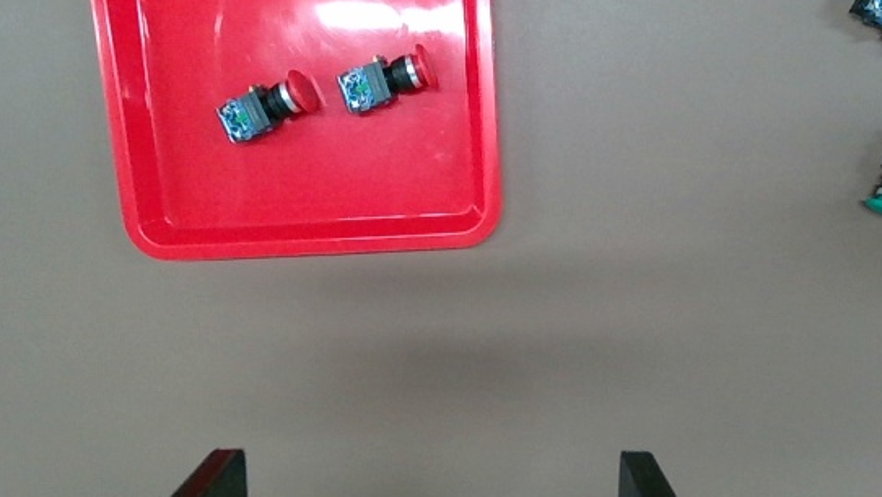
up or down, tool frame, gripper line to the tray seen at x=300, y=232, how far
Up by 20 mm.
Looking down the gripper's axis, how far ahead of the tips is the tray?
414 mm.
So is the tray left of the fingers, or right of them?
Left.
